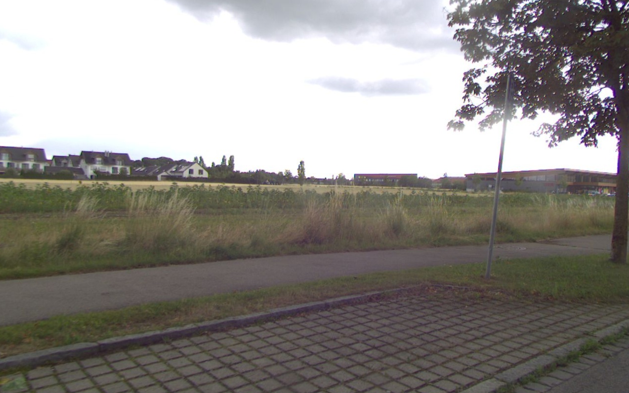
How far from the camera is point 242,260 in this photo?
27.4 ft

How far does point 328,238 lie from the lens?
1051 centimetres

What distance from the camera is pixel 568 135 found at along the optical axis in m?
10.5

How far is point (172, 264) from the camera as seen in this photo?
7721 mm

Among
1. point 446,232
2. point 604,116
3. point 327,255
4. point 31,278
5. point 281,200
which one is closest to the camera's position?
point 31,278

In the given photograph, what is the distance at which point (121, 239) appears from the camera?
8664mm

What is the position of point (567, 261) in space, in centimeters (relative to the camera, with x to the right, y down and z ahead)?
(453, 112, 886)

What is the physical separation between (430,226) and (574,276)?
6.68 meters

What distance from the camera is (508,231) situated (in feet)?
47.5

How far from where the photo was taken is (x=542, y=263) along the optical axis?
855cm

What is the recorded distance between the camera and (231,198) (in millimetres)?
28912

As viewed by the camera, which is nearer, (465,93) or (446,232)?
(465,93)

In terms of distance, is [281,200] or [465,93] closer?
[465,93]

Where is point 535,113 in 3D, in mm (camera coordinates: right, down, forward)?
(4452, -1599, 9921)

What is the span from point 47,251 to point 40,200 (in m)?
16.0

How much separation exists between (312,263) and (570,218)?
12.9m

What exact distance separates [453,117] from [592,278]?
386 centimetres

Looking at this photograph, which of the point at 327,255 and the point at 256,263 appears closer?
the point at 256,263

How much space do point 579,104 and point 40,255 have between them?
1048 centimetres

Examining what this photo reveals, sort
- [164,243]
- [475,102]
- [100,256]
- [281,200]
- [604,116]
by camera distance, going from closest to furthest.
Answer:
[100,256], [164,243], [475,102], [604,116], [281,200]

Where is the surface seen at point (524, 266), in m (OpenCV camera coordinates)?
(3.45, 1.11, 8.13)

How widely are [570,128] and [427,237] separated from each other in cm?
402

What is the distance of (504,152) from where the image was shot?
24.2 ft
